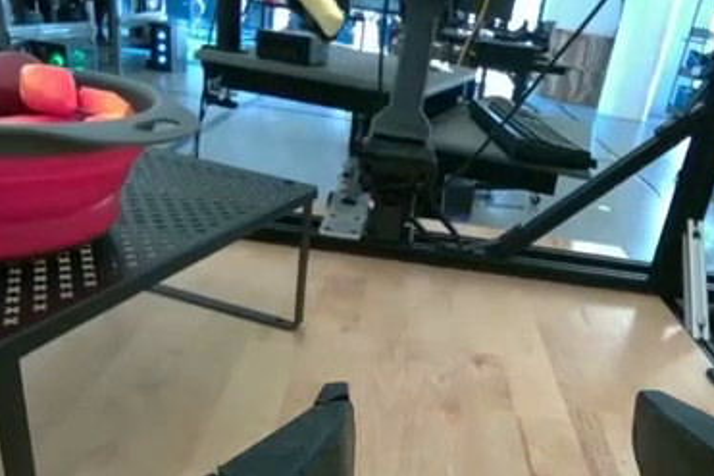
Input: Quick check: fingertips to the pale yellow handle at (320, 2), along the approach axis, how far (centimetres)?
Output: Something like 37.7 centimetres.
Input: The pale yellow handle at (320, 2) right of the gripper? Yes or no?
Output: no
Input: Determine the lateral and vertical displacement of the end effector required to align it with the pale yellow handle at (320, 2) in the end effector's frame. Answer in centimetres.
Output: It's 9.0 centimetres left and 10.5 centimetres up in the gripper's frame.
